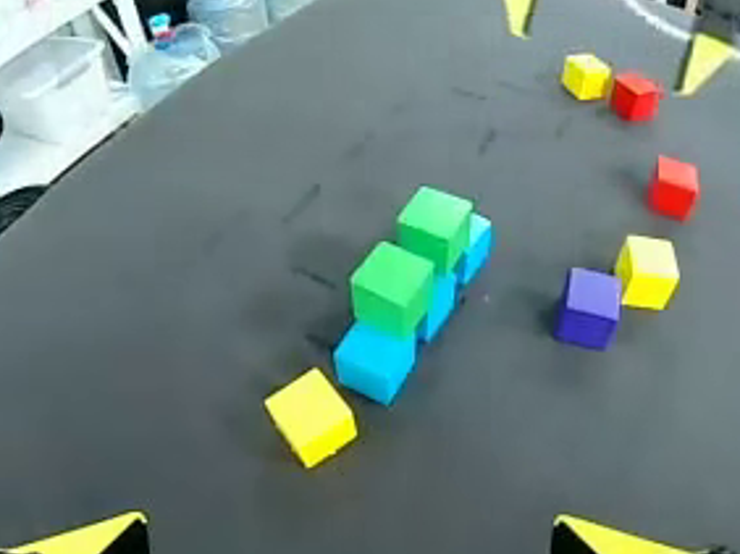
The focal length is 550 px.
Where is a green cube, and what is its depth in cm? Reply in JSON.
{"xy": [389, 282], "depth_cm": 25.2}
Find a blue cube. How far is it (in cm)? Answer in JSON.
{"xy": [371, 361], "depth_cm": 26.2}
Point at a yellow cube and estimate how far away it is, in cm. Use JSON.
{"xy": [313, 416], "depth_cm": 24.9}
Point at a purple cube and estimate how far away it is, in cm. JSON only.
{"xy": [589, 316], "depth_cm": 26.9}
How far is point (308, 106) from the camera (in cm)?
44.7
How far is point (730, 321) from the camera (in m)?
0.288
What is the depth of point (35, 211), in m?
0.404
